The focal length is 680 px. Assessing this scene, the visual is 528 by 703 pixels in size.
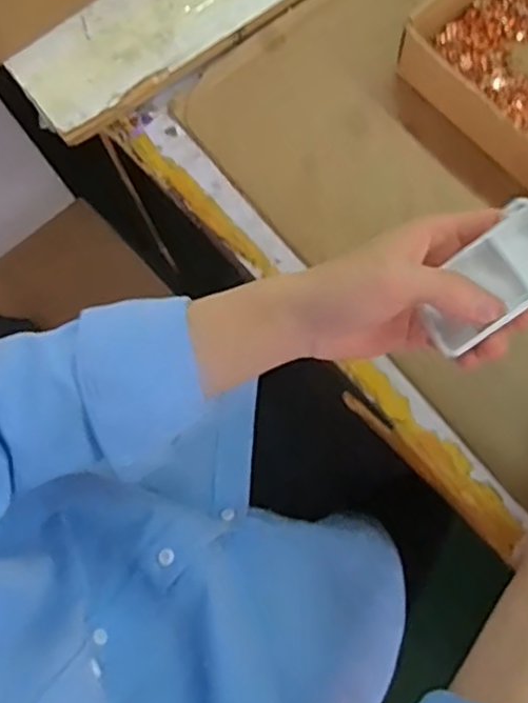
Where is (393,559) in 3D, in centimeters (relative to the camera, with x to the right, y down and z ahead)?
(10.5, 16.2, 56.4)

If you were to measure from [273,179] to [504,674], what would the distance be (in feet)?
1.218

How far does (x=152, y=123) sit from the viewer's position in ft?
1.817

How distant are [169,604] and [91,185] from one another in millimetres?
649

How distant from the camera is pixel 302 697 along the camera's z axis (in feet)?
1.614

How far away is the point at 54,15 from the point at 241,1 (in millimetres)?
157

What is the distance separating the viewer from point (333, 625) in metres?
0.522

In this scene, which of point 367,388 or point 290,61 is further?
point 290,61

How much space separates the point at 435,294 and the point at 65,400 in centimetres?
21.9

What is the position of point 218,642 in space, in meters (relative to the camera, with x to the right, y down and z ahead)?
(-0.029, 0.191, 0.486)

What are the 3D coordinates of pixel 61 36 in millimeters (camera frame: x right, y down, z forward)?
(-170, -267, 546)

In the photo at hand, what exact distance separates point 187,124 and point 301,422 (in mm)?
295

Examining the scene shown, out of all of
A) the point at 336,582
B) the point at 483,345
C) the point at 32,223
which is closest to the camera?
the point at 483,345

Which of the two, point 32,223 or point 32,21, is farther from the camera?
point 32,223

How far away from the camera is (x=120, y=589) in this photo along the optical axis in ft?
1.608

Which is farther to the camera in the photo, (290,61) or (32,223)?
(32,223)

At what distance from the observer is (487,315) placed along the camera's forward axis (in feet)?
1.072

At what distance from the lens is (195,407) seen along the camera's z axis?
42.2 cm

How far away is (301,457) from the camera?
66.0 centimetres

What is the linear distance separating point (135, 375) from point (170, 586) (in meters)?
0.159

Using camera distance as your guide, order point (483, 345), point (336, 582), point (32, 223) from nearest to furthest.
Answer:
point (483, 345) < point (336, 582) < point (32, 223)

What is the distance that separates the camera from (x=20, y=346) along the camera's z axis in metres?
0.406

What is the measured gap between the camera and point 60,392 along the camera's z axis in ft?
1.314
